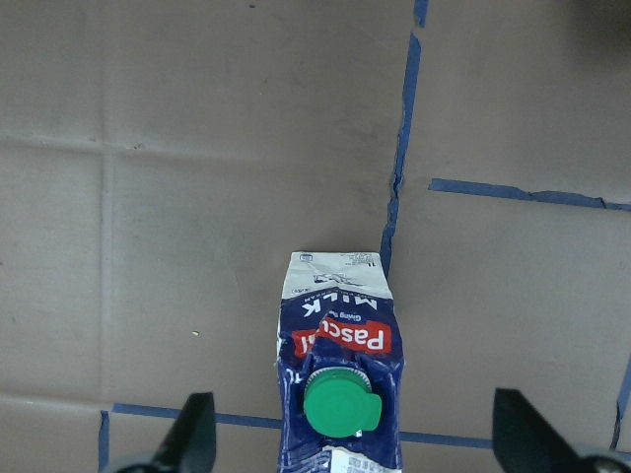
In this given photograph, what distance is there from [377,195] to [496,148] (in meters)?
0.102

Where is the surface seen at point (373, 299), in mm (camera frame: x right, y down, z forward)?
(33, 36, 267)

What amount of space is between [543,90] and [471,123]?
0.060 metres

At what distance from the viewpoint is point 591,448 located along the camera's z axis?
1.406 ft

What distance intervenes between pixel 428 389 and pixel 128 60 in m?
0.376

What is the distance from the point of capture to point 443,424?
42.5cm

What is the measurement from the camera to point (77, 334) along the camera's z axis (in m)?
0.408

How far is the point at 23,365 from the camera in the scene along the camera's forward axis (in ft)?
1.361

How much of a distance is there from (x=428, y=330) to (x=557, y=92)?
221 mm

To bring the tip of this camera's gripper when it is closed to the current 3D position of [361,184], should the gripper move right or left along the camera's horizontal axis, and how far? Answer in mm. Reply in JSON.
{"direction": "right", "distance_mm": 24}

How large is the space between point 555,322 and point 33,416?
486mm

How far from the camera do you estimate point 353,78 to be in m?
0.356

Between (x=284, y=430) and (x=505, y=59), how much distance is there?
12.26 inches

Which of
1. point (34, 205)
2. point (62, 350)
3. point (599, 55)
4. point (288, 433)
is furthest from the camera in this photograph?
point (62, 350)

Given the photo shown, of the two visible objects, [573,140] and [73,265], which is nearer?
[573,140]

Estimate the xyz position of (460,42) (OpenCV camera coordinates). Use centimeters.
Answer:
(11.0, -15.0, 35.0)

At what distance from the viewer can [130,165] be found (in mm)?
373

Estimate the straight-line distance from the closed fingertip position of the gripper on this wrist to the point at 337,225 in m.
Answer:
0.233

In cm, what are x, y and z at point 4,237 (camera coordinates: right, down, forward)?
(-26.6, 0.0, 38.8)

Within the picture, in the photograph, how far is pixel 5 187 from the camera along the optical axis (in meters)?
0.378

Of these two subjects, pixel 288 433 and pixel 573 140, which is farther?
pixel 573 140

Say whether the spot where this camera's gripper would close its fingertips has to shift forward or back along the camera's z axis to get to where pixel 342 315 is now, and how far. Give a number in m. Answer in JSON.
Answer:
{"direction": "forward", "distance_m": 0.080}

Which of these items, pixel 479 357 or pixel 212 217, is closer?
pixel 212 217

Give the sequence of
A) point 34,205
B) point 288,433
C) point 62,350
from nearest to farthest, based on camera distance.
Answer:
point 288,433 < point 34,205 < point 62,350

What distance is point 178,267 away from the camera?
393mm

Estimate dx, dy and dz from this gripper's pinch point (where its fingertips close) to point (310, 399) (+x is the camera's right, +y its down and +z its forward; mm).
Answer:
(-15, 16, 48)

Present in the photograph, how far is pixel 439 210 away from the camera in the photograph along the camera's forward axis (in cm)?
38.0
